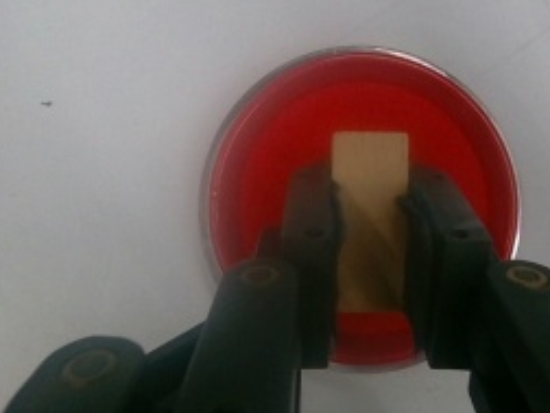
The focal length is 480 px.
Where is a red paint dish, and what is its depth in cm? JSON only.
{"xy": [348, 88], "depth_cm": 11.9}
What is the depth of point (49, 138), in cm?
12.4
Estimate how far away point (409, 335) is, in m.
0.116
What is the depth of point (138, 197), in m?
0.125
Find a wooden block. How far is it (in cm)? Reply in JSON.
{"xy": [367, 151], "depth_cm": 9.2}
